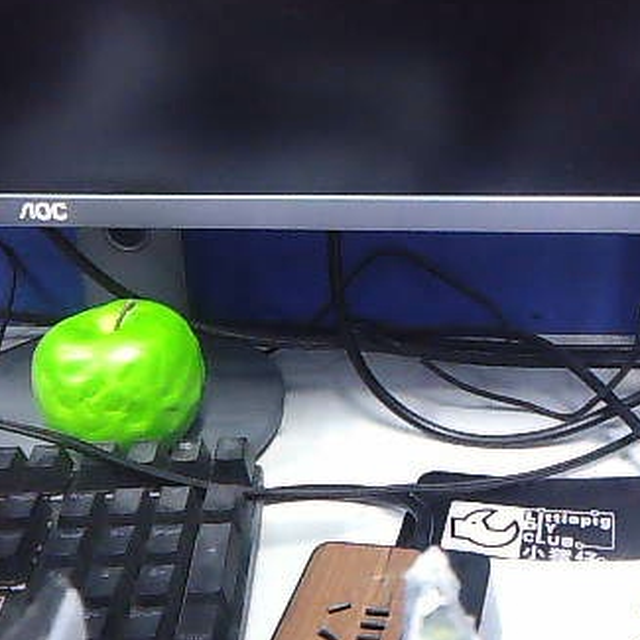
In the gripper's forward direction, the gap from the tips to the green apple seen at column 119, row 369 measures 0.253 meters.
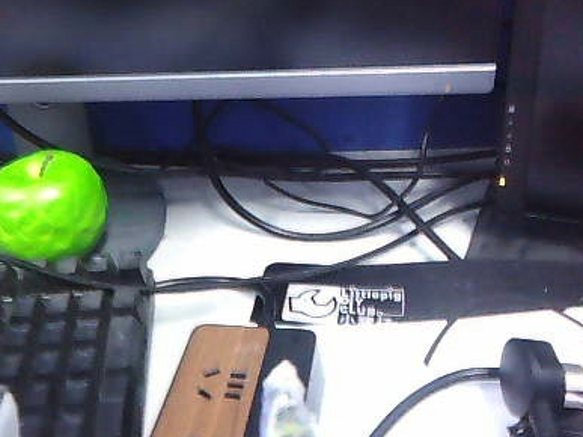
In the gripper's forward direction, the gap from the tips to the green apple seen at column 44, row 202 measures 0.278 meters.
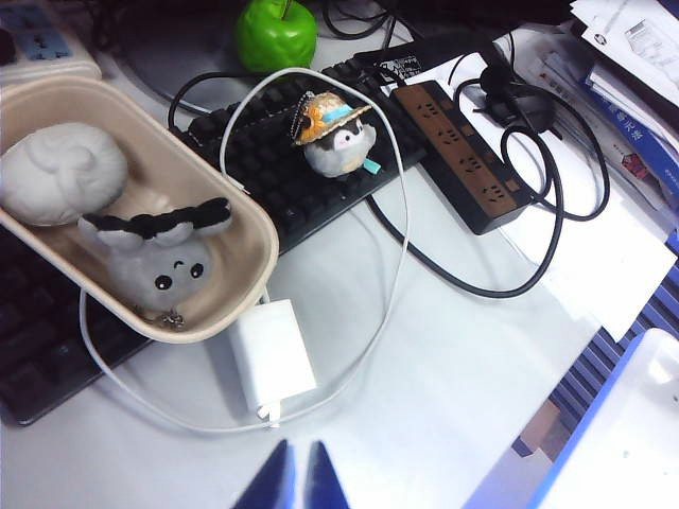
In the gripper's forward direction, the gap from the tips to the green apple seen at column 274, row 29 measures 0.438 meters.
